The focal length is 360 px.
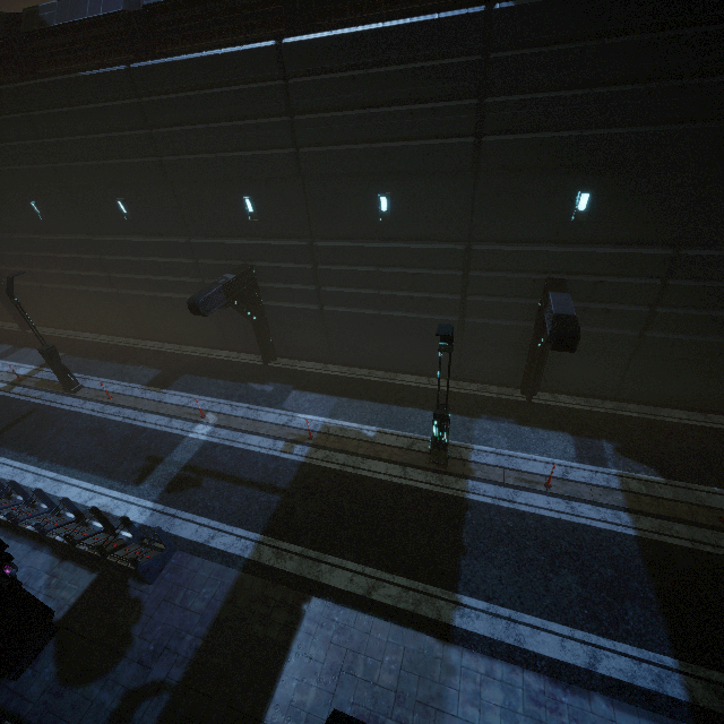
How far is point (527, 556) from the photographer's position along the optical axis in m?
9.66

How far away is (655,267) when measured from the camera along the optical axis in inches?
436

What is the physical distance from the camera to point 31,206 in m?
17.8

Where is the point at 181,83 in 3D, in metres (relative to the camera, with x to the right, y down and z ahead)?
(-6.13, -9.48, 12.30)

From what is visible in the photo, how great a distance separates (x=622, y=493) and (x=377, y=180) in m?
12.6

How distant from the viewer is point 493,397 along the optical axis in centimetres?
1480

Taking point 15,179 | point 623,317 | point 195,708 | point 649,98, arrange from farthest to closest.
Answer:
1. point 15,179
2. point 623,317
3. point 649,98
4. point 195,708

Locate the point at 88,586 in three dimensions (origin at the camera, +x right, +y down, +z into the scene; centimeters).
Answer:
(-748, 614, 991)

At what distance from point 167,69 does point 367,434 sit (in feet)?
47.1

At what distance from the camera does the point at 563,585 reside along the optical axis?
9023 millimetres

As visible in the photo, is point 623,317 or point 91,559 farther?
point 623,317

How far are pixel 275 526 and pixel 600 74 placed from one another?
15.0 metres

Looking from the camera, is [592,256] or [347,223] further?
[347,223]

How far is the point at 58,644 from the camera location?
884cm

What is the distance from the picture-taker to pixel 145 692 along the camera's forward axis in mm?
7949

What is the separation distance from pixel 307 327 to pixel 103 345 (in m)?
13.1

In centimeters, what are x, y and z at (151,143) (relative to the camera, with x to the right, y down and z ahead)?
(-812, -842, 1393)

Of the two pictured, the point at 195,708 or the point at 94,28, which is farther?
the point at 94,28

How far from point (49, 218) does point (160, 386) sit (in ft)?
33.9

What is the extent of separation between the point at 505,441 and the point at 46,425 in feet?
61.7

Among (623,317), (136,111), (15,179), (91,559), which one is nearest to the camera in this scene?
(91,559)

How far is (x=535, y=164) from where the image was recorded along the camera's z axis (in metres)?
10.5

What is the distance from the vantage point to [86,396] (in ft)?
55.8
